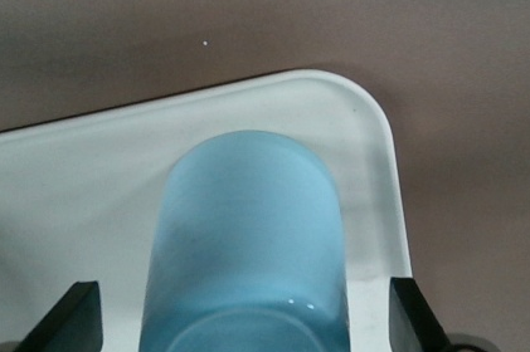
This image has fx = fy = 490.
does the gripper need to shift right to line up with the tray at pixel x=37, y=201 -> no
Tell me how much farther the gripper must advance to line up with the tray at pixel x=37, y=201. Give it in inches. Just the number. -> 1.4
Depth estimate for the blue cup at pixel x=246, y=269, please. Give it in inches. Just the number. -> 4.9
How big a vertical shift, in the gripper's frame, aims the gripper at the tray at pixel x=37, y=201 in inches? Just the number. Positive means up. -> 0.8
